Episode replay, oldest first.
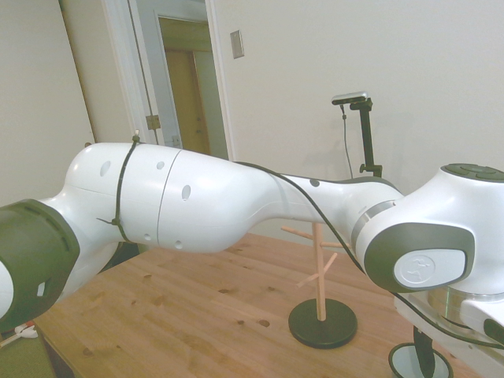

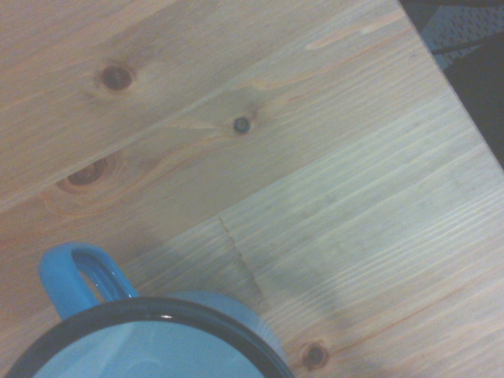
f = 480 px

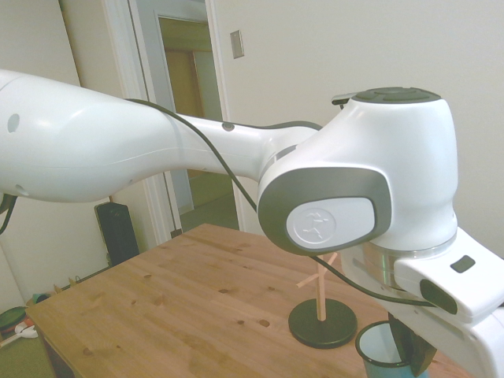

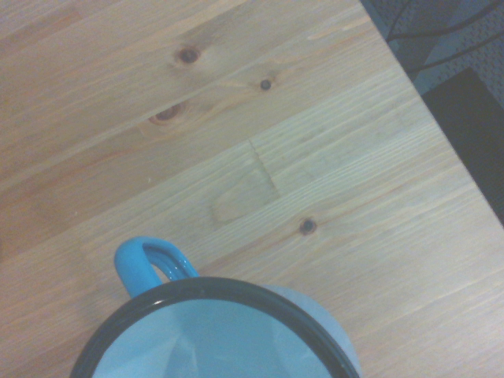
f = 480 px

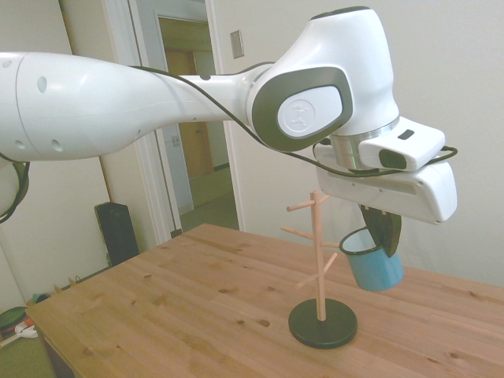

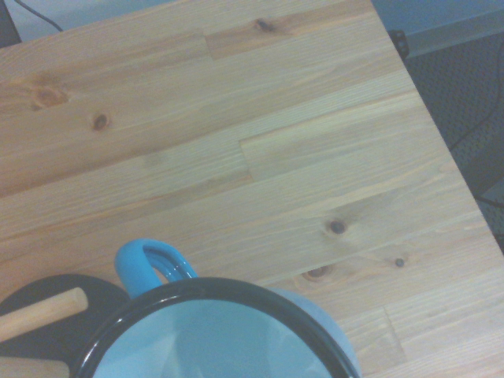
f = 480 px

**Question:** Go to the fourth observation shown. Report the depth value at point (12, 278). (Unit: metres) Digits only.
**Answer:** 0.316

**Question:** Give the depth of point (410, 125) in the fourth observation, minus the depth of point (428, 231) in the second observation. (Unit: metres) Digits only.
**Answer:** 0.118

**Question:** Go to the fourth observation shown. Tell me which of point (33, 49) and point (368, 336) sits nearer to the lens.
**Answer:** point (368, 336)

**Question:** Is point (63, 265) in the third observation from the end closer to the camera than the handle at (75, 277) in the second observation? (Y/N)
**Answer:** N

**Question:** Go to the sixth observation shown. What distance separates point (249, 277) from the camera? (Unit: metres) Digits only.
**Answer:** 0.413

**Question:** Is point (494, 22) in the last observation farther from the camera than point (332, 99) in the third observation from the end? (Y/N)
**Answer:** Y

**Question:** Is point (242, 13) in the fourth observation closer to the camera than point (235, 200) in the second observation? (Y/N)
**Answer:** N

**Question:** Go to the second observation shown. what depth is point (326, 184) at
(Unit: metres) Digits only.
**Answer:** 0.206

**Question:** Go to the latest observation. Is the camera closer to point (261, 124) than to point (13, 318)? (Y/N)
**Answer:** N

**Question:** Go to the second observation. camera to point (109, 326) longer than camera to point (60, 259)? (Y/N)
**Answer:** N

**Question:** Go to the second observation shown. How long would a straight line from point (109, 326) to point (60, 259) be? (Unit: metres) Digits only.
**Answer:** 0.033

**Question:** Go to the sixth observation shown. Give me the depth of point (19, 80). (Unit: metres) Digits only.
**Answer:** 0.489

